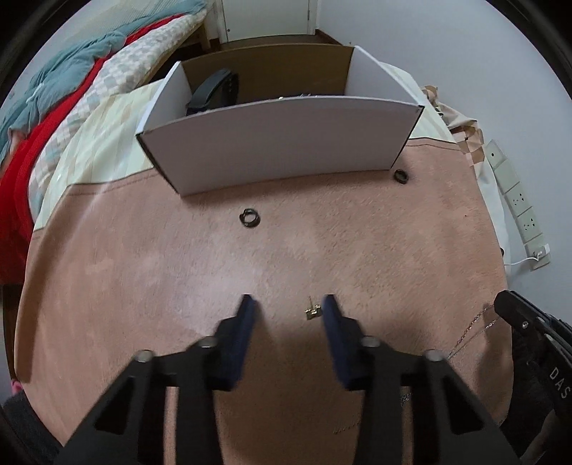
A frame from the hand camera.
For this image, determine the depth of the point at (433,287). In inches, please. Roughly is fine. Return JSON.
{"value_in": 5}
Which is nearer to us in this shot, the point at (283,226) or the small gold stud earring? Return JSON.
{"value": "small gold stud earring"}
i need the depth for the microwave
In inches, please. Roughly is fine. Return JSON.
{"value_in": null}
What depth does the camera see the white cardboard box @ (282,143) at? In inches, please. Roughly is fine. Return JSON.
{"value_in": 5}
